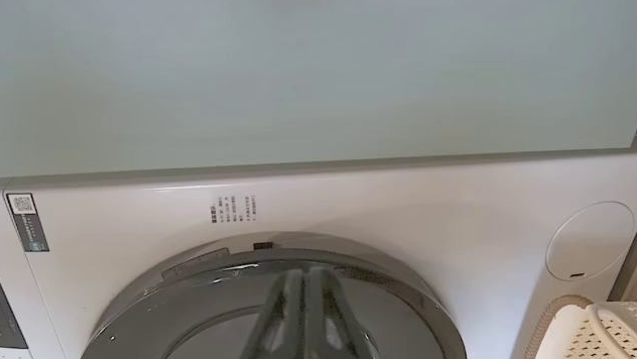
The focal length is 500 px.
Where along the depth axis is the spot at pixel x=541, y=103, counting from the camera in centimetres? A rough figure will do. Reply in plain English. Its depth is about 48 centimeters.
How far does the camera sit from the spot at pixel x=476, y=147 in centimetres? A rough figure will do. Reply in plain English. 49 centimeters or so.
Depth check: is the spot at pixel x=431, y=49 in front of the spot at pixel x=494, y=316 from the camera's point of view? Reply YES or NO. YES
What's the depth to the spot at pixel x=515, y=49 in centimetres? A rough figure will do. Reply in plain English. Maybe 45 centimeters.
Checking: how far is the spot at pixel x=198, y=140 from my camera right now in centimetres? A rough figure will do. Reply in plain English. 45 centimeters from the camera.
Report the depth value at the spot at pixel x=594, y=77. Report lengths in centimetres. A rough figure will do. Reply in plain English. The spot at pixel x=594, y=77 sits about 47 centimeters away.
